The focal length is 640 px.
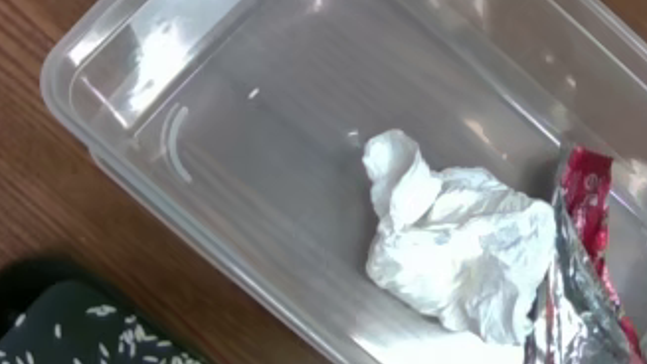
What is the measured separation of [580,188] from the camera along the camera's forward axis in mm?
315

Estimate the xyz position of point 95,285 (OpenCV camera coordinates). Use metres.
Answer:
(-0.107, 0.050, 0.326)

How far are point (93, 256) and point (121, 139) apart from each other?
58mm

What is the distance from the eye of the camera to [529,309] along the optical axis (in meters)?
0.302

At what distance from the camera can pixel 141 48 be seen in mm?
281

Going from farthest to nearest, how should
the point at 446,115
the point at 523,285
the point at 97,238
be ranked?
the point at 446,115 > the point at 97,238 > the point at 523,285

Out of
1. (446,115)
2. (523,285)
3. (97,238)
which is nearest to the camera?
(523,285)

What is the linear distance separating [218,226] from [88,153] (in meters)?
0.073

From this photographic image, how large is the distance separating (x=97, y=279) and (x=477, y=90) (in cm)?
22.3

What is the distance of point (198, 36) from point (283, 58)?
0.164 ft

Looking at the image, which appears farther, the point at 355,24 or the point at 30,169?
the point at 355,24

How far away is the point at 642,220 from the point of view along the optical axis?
355mm

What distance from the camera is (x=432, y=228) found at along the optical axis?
0.306 m

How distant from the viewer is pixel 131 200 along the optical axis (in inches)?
13.28

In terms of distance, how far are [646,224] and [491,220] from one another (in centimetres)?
11.5

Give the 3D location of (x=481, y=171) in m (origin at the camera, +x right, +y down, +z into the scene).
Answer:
(0.083, -0.006, 0.328)

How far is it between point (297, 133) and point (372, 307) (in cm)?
10.0

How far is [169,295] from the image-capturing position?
0.332 meters

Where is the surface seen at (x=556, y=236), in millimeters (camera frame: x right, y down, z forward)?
(119, 28, 314)

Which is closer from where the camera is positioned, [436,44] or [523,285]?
[523,285]

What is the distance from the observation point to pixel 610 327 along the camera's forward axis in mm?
311

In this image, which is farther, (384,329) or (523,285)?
(384,329)

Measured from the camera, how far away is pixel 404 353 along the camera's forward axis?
334 mm
